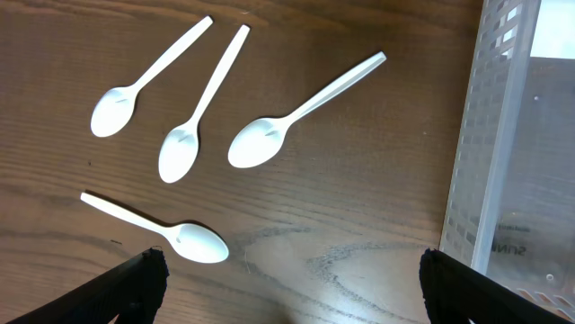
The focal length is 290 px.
Straight-line range from the fingertips to the white plastic spoons @ <260, 143>: 18.6 cm.
